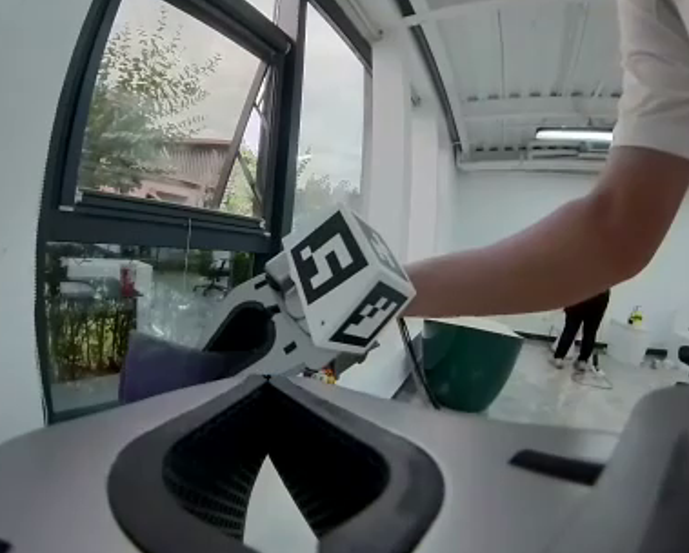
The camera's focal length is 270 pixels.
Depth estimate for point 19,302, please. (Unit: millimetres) Roughly 189 millimetres.
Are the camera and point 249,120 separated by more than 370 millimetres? Yep
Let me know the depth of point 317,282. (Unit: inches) 7.3 inches.
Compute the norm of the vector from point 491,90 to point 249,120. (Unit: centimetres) About 317.3 centimetres, straight-line.
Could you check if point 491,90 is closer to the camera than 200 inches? Yep
